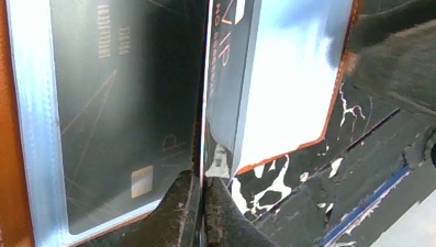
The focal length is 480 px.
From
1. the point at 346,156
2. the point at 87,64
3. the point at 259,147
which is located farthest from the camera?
the point at 346,156

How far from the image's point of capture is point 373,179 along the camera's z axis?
1.035ft

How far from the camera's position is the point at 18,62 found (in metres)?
0.12

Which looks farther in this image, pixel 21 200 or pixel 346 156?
pixel 346 156

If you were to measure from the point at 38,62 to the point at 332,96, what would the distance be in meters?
0.14

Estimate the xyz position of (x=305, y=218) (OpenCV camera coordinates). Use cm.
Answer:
(5.0, 5.4, 27.4)

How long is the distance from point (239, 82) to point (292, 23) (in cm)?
3.1

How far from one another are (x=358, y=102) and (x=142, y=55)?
0.489 feet

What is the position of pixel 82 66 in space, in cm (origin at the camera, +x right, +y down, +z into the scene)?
(-3.7, -1.6, 13.1)

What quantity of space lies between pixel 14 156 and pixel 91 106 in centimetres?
2.5

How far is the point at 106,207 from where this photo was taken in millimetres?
160

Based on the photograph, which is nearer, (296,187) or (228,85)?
(228,85)

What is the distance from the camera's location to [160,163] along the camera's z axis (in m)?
0.17

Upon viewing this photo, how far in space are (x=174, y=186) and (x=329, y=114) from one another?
0.12 meters

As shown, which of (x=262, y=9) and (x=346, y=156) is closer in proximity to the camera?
(x=262, y=9)

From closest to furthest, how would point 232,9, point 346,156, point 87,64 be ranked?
point 87,64, point 232,9, point 346,156

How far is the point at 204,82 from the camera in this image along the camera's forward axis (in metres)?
0.15

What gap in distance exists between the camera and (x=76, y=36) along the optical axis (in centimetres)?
12.6

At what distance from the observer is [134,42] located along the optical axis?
0.14 meters

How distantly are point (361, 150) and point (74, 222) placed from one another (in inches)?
7.40

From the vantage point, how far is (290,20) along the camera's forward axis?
0.18m

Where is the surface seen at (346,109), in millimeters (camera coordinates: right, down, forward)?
(67, -7, 248)

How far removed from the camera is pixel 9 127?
124mm
